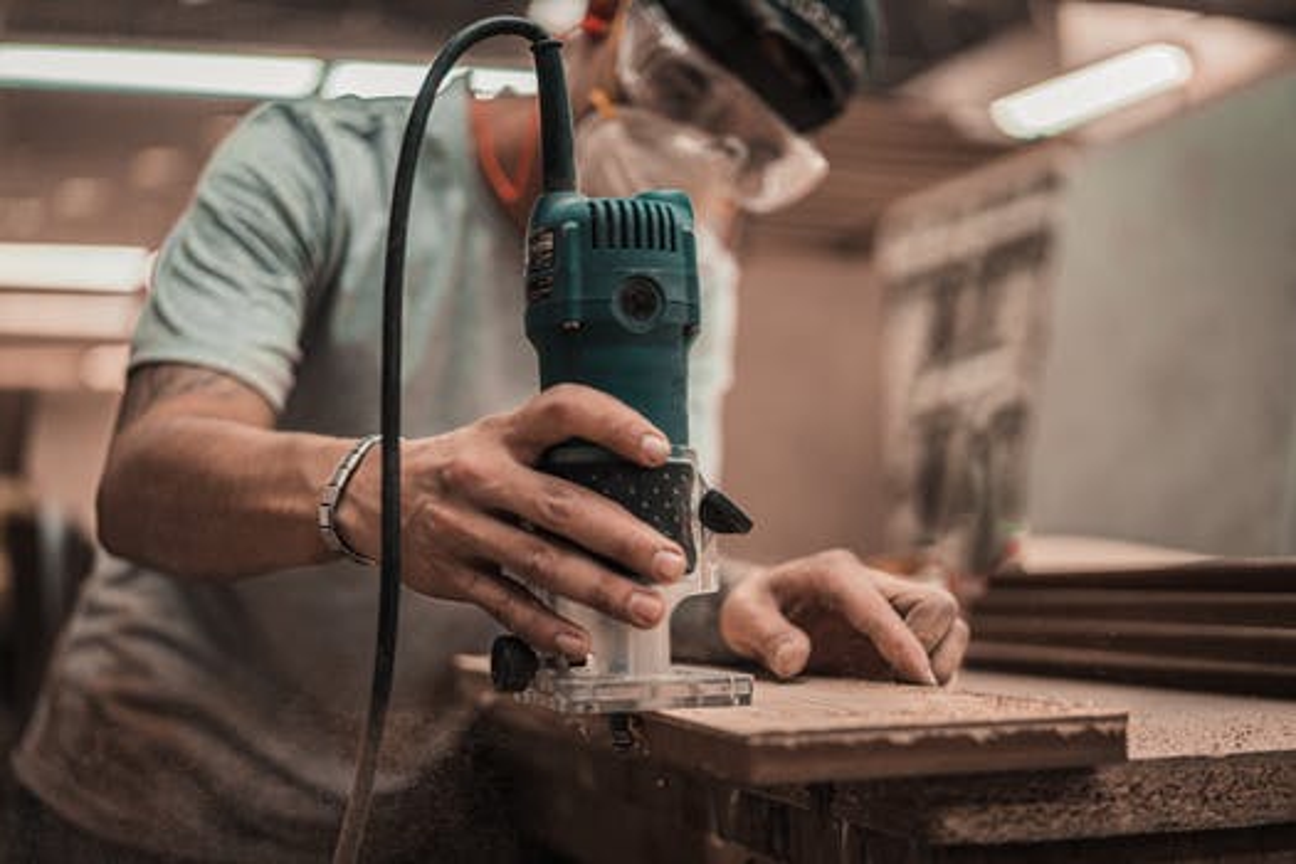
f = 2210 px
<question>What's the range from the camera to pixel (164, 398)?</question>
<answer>102.1 cm, roughly.</answer>
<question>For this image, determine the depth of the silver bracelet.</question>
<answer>Looks like 94.1 cm.</answer>
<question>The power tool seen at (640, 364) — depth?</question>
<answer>Close to 89.7 cm.</answer>
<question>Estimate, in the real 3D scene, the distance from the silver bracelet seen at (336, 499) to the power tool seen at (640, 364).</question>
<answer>My estimate is 14.8 cm.</answer>
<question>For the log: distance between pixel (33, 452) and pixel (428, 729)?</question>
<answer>They're about 25.0 cm apart.</answer>
